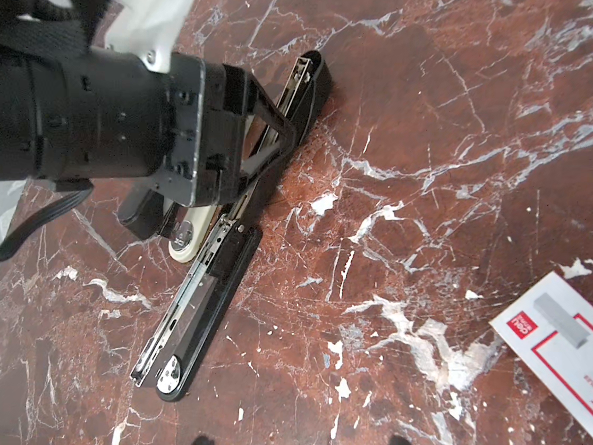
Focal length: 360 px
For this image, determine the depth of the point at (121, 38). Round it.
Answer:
18 centimetres, roughly.
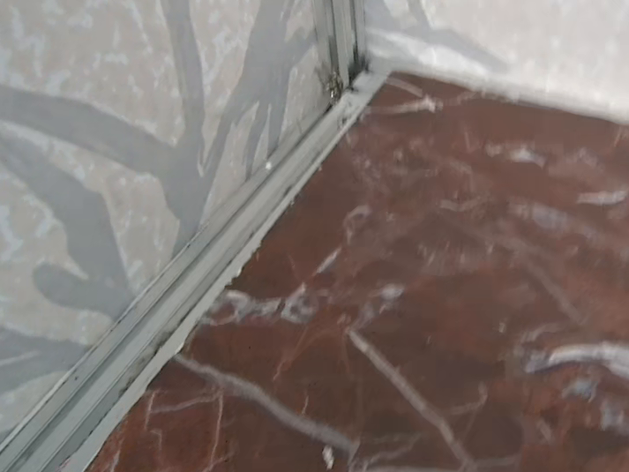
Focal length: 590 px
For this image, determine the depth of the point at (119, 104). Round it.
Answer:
36 centimetres, roughly.
